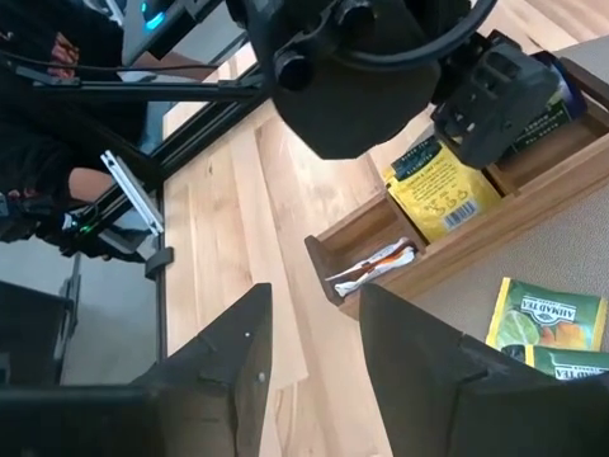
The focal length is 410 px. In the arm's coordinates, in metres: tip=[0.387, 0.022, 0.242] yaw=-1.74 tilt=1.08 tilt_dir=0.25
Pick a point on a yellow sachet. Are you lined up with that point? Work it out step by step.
Yellow sachet: at (435, 191)
Spot straight below the gripper: (520, 421)
Offset right in the picture ~ -0.006 m
Offset up in the picture ~ 0.167 m
Picture right, in the arm's axes = (cos(yaw), sin(yaw)) = (cos(-1.74), sin(-1.74)) = (-0.168, -0.986)
Picture up, in the arm's axes = (-sin(yaw), cos(yaw)) = (0.986, -0.168)
Move = offset right * picture right + offset up * picture up = -0.006 * (-0.168, -0.986) + 0.167 * (0.986, -0.168) = (0.166, -0.022) m
Goal = tip + move = (0.387, 0.022) + (0.166, -0.022) = (0.553, 0.000) m
Length of the move = sqrt(0.166**2 + (-0.022)**2) = 0.167 m
Lined up (within 0.02 m)? 0.167 >= 0.02, so no
